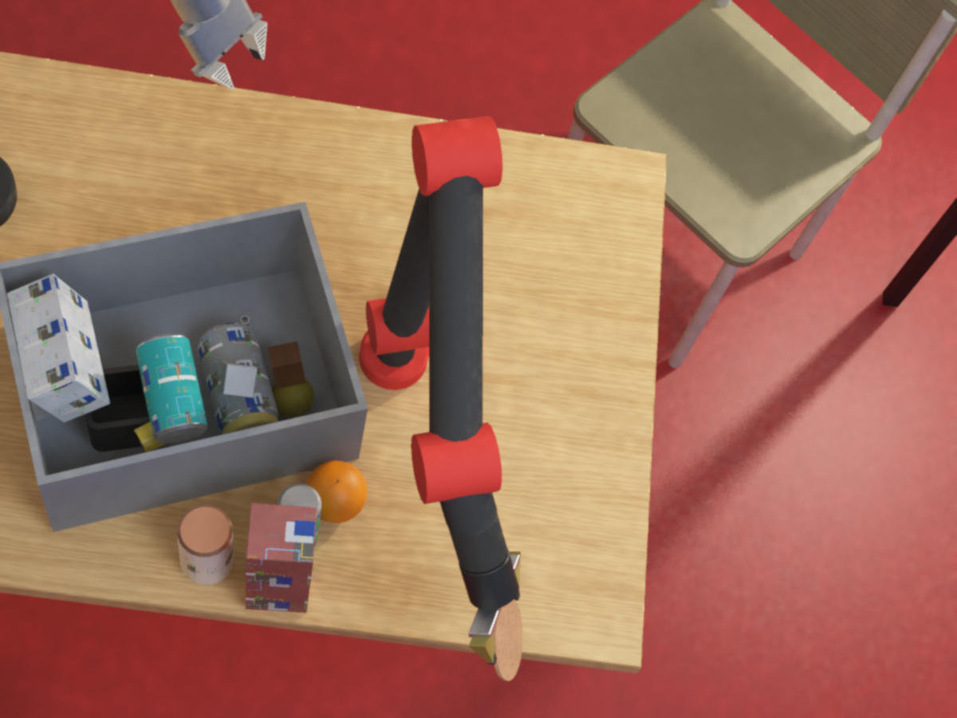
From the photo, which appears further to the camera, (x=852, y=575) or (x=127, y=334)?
(x=852, y=575)

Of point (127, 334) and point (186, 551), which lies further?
point (127, 334)

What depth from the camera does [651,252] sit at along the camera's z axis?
232.7 cm

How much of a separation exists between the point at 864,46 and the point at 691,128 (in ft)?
1.089

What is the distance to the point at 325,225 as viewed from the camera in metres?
2.275

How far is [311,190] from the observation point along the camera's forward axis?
2.295 m

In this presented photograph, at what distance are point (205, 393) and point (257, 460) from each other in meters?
0.163

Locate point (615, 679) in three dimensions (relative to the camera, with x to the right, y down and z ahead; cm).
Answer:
(24.9, 58.3, 294.3)

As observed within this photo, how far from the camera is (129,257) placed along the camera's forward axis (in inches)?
81.28

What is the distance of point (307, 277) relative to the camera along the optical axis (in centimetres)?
215.3

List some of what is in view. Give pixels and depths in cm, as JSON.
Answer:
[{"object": "can", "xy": [205, 544], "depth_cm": 193.1}, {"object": "cube", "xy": [238, 380], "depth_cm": 201.0}]

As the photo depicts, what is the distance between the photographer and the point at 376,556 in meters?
2.081

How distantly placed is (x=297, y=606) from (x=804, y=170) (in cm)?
137.4

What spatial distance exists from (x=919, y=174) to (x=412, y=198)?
63.00 inches

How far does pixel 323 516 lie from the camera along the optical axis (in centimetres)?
204.8

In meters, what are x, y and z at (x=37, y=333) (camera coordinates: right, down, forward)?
(-0.535, -0.030, 1.958)

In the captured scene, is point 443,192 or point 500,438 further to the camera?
point 500,438

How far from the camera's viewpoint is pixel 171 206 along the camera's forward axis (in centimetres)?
225.5
